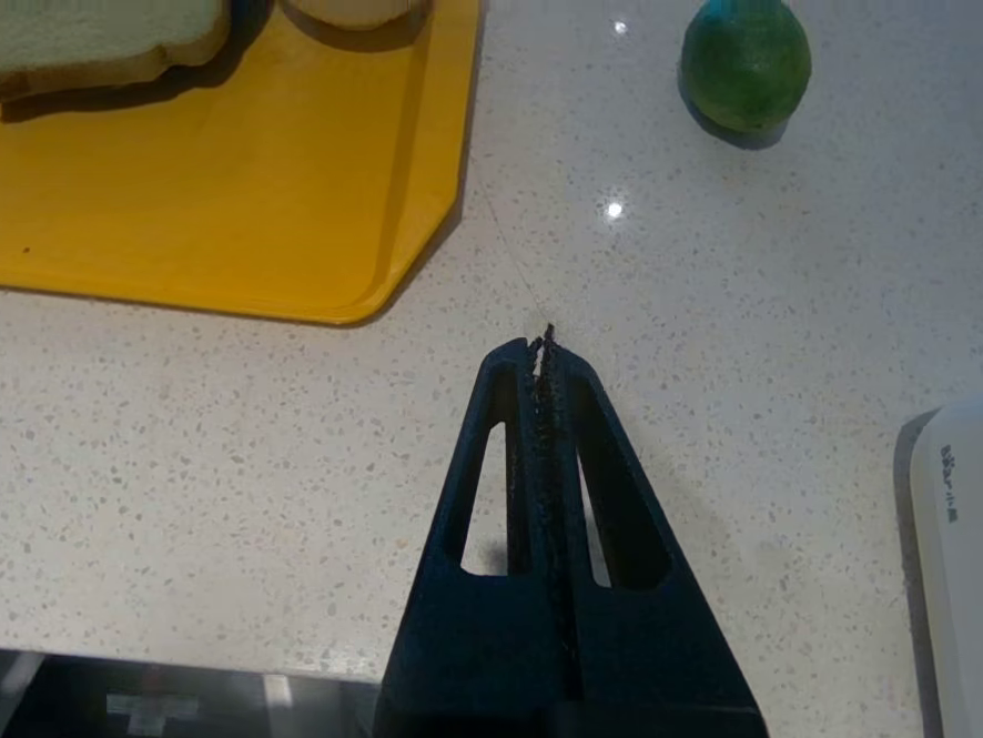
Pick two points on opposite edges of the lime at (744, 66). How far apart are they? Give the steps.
Physical size ≈ 6.8 cm
Edges: (680, 66), (810, 66)
Size in pixels = 810 − 680 = 130 px
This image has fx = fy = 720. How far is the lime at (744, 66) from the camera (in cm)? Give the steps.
Depth = focal length × physical size ÷ size in pixels = 720 × 6.8 ÷ 130 = 37.7 cm
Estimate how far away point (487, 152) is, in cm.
40.5
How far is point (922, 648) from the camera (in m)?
0.332
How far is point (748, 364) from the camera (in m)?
0.373
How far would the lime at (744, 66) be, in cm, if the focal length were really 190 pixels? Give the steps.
Depth = focal length × physical size ÷ size in pixels = 190 × 6.8 ÷ 130 = 9.9 cm
